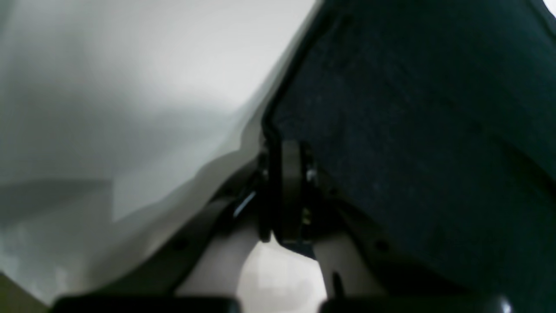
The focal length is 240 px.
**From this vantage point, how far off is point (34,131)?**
about 0.109 m

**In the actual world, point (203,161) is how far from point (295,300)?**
about 0.094 m

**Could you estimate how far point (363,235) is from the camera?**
about 0.065 m

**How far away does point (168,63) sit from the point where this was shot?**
about 0.122 m

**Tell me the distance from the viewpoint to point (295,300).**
about 0.134 m

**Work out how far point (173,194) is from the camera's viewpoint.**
about 0.122 m

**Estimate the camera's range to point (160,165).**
about 0.121 m

